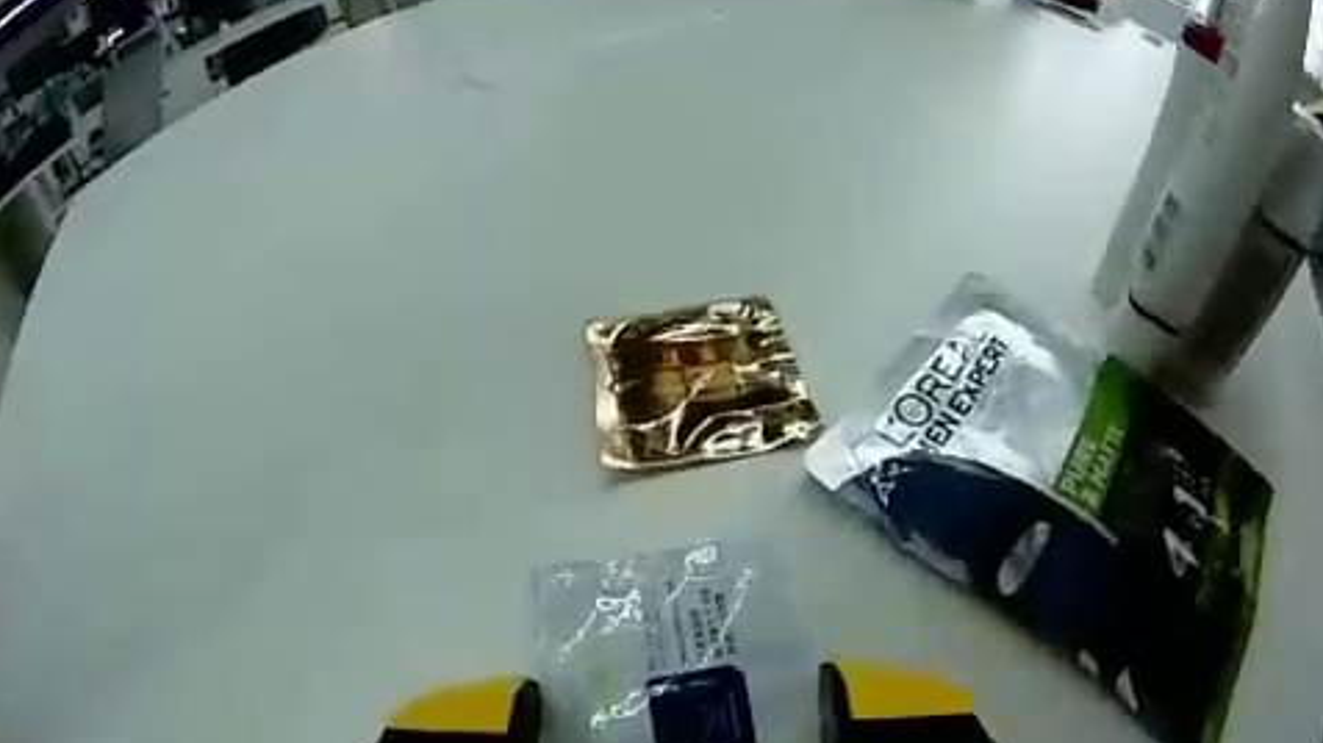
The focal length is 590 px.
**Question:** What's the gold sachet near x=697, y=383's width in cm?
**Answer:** 6.2 cm.

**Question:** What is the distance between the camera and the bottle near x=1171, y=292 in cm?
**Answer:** 13.7 cm.

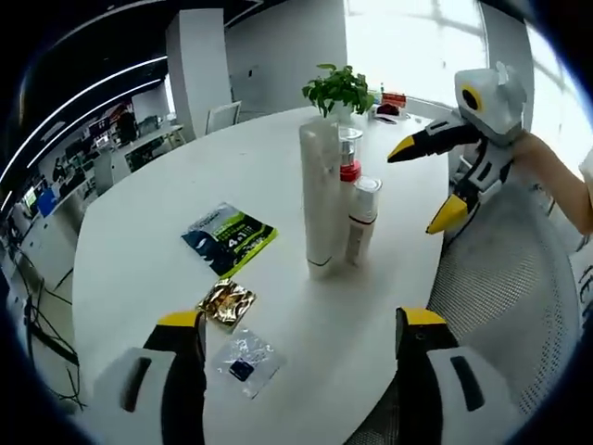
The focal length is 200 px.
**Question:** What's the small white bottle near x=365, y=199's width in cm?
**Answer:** 2.9 cm.

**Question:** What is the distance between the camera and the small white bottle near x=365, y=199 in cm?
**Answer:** 18.9 cm.

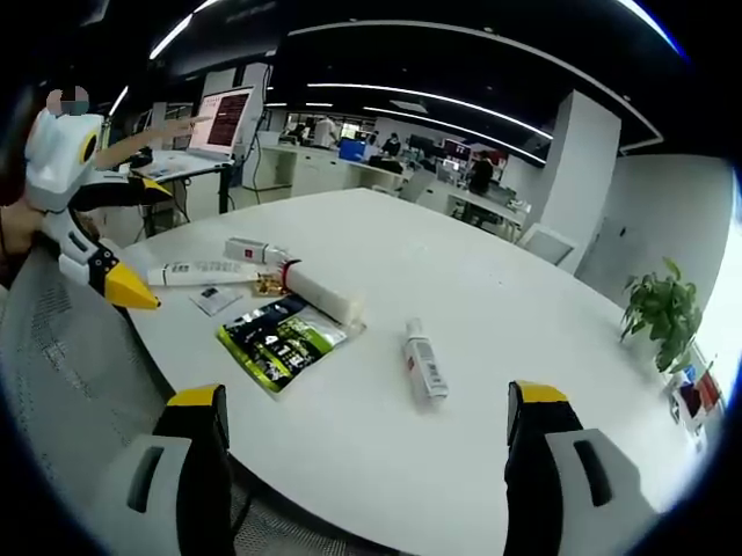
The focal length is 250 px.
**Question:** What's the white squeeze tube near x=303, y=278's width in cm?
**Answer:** 4.2 cm.

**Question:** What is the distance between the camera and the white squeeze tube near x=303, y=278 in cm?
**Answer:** 33.7 cm.

